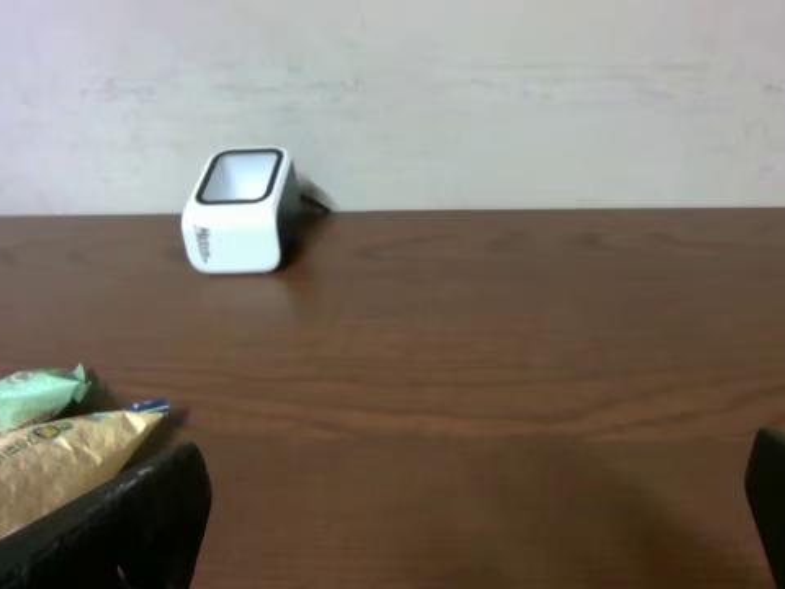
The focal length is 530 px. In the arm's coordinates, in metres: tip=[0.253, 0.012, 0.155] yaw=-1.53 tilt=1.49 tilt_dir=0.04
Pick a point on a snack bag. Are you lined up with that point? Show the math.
Snack bag: at (22, 473)
Going straight down, the gripper lands: below the image
Offset right in the image: about -0.218 m
Offset up in the image: about 0.110 m
Image right, in the arm's axes = (cos(yaw), sin(yaw)) = (cos(-1.53), sin(-1.53)) = (0.041, -0.999)
Image up, in the arm's axes = (-sin(yaw), cos(yaw)) = (0.999, 0.041)
Move = offset right * image right + offset up * image up = -0.218 * (0.041, -0.999) + 0.110 * (0.999, 0.041) = (0.101, 0.222) m
New position = tip + move = (0.253, 0.012) + (0.101, 0.222) = (0.354, 0.234) m
Distance to move = sqrt(0.101^2 + 0.222^2) = 0.244 m
Lined up (within 0.02 m)? 0.244 >= 0.02, so no
